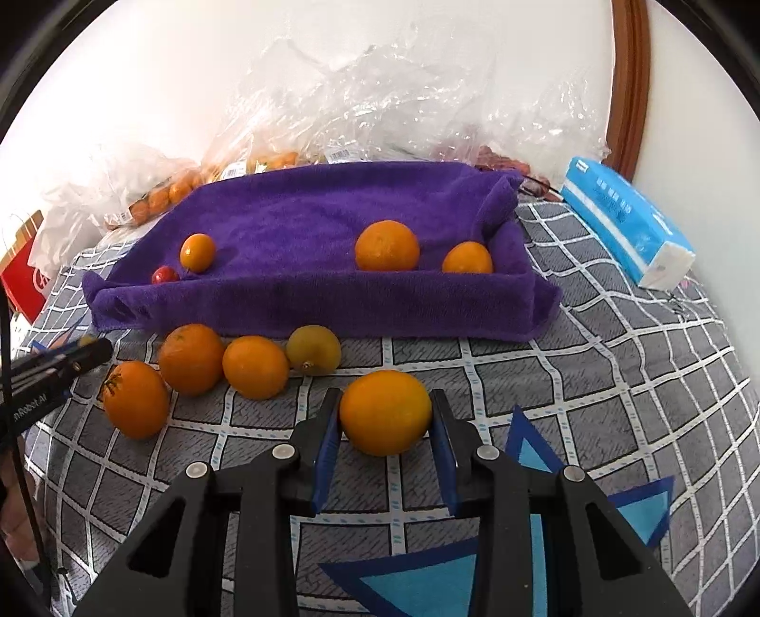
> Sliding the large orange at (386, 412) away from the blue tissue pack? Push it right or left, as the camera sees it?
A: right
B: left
B
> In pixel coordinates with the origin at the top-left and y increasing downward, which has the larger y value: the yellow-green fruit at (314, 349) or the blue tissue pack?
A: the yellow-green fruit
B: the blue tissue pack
A
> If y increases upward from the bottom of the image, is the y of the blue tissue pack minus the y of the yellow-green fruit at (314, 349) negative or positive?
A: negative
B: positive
B
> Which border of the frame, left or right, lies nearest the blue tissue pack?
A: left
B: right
B
